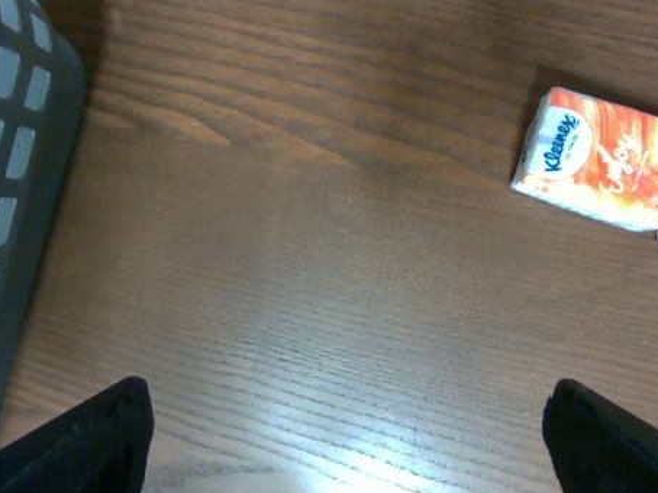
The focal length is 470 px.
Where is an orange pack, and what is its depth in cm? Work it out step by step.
Pixel: (605, 163)
Endpoints: (588, 215), (623, 105)
Apparent size = √((623 − 588)² + (215 − 105)²) = 115 px
Real size ≈ 5.6 cm
Distance = focal length × real size ÷ apparent size = 470 × 5.6 ÷ 115 = 22.9 cm
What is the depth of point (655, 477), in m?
0.063
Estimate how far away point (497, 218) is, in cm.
26.4
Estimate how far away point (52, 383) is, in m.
0.293
